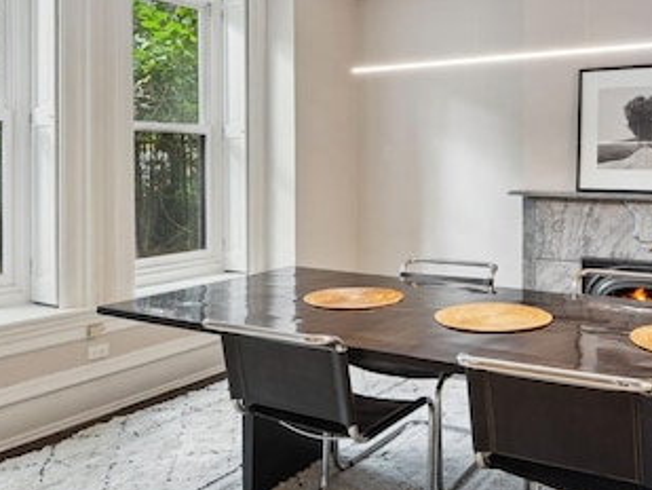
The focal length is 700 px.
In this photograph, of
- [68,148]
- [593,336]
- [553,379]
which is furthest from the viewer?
[68,148]

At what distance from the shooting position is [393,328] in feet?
7.39

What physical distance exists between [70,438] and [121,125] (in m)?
1.54

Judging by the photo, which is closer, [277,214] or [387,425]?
[387,425]

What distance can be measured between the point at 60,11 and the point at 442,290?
2.28 meters

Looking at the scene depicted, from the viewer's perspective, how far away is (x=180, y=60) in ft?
14.8

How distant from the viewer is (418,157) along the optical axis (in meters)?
4.76

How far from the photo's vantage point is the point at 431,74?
465cm

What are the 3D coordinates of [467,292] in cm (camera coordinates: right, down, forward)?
(57, 19, 276)

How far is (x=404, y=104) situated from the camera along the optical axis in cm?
481

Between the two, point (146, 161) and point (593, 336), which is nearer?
point (593, 336)

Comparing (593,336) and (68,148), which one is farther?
(68,148)

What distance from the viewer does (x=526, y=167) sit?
157 inches

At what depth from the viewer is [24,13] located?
3687mm

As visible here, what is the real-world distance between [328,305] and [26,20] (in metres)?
2.20

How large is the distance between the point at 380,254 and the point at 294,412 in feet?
9.30

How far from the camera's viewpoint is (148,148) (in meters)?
4.33

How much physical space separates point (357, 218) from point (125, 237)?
1714 millimetres

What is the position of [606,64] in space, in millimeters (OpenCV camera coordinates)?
(1545, -1000, 3633)

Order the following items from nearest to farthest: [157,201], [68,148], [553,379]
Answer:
[553,379] < [68,148] < [157,201]

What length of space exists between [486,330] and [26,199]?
2566 mm

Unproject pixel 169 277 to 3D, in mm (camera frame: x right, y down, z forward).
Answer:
(-891, 191, 4434)

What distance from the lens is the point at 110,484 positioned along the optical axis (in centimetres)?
293
